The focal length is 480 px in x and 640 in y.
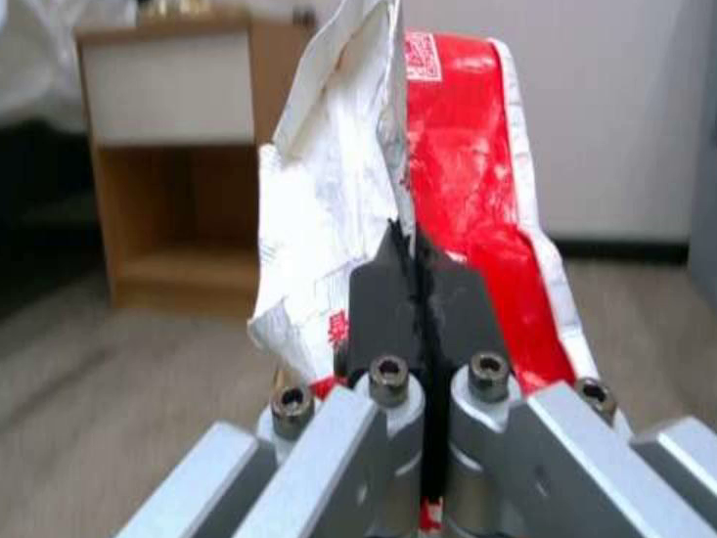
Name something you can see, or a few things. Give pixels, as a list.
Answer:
- crumpled carton [441,185]

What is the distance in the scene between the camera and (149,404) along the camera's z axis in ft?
2.44

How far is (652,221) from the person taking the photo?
3.441ft

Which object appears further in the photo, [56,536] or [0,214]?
[0,214]

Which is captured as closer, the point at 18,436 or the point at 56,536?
the point at 56,536

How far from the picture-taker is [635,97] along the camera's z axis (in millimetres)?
1012

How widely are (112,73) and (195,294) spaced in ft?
1.18

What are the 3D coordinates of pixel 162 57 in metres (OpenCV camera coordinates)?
(-0.364, -0.296, 0.875)

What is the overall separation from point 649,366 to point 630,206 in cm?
41.8

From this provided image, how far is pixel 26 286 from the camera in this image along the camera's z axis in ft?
3.86

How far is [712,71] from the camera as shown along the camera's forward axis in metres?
0.91

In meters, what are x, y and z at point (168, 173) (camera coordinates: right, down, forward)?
(-0.471, -0.179, 1.178)

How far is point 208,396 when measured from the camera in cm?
75.3

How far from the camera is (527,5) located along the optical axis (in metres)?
1.04

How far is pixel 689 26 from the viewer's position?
95.7cm

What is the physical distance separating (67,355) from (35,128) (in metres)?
0.36

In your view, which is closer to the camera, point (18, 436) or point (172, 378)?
point (18, 436)

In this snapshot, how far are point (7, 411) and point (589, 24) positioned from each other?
1225 mm
